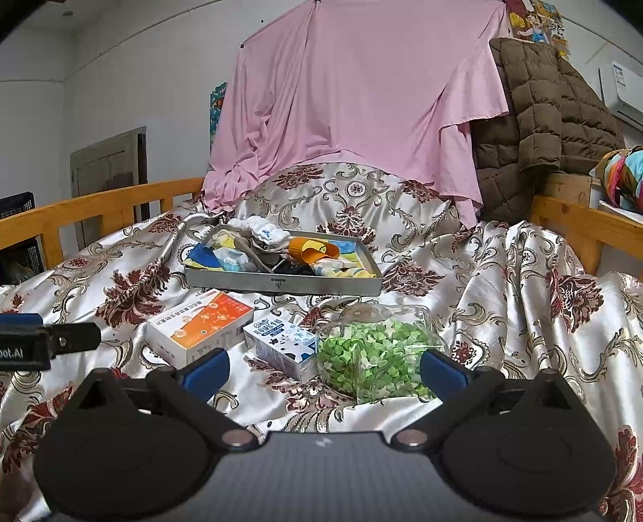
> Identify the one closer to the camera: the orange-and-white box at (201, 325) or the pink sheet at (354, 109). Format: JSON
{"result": "orange-and-white box"}
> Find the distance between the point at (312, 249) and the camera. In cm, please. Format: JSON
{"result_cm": 53.9}
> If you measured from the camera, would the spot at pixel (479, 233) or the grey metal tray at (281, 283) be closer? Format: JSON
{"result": "grey metal tray at (281, 283)"}
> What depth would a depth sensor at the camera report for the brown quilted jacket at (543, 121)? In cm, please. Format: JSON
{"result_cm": 50.7}
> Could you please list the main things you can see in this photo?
There is a grey tray of assorted items, two small boxes, a clear container of green pieces, a patterned cover, a hanging sheet, a quilted garment and a black gripper.
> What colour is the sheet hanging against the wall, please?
Light pink
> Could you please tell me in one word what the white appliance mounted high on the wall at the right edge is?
Air-conditioner
